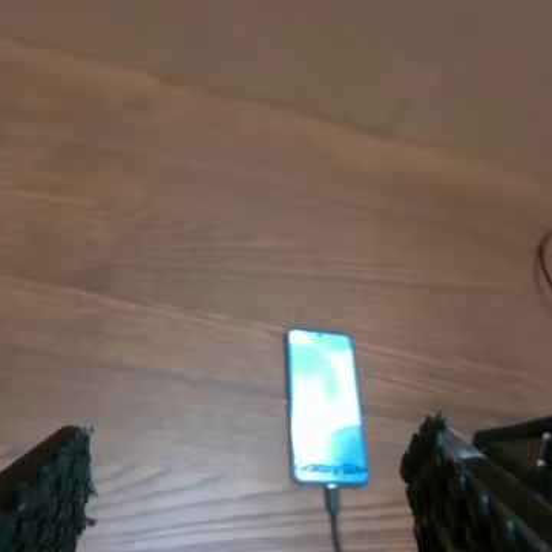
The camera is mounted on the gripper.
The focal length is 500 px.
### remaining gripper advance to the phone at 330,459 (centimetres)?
28.0

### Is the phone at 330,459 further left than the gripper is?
Nope.

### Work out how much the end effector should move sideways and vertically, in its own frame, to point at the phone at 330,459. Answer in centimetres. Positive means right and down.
9.2, 29.4

